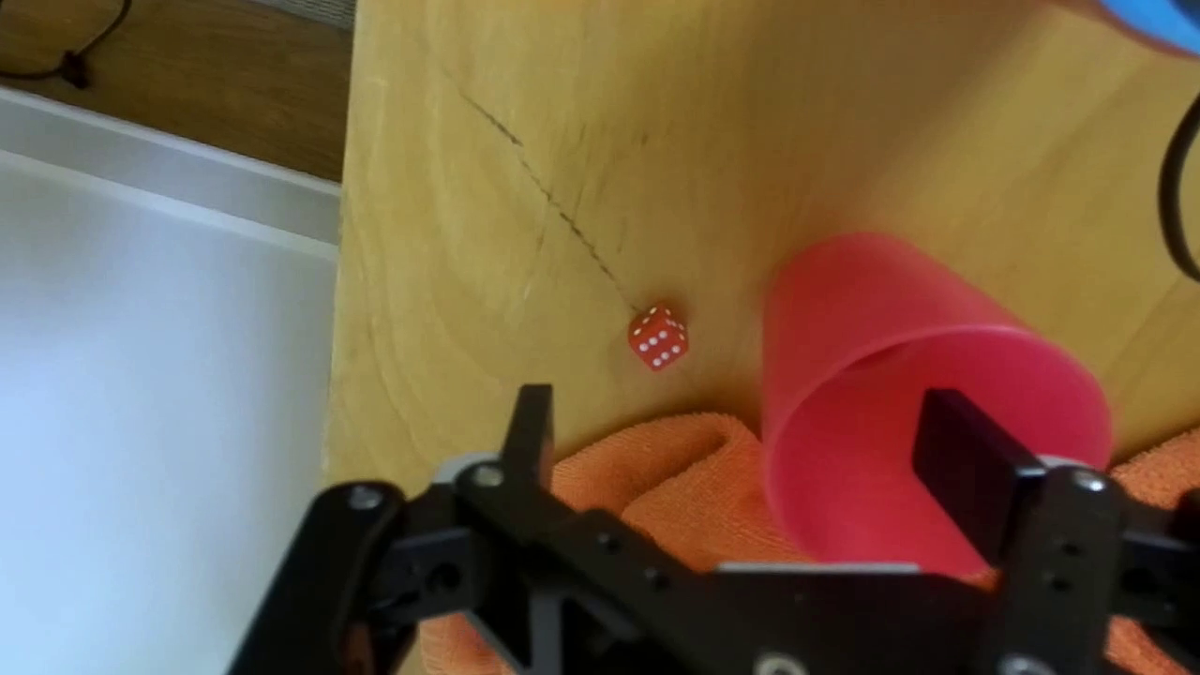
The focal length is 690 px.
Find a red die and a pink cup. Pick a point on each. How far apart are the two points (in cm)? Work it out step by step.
Red die: at (658, 338), depth ~ 22.8 cm
Pink cup: at (862, 290), depth ~ 17.4 cm
Offset in the image plane ~ 4.9 cm
Depth offset = 22.8 - 17.4 = 5.4 cm
Straight-line distance = sqrt(offset in the image plane**2 + depth offset**2) = sqrt(4.9**2 + 5.4**2) = 7.3 cm
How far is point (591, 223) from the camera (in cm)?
22.5
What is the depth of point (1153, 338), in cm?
23.3
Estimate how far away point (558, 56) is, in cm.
20.0
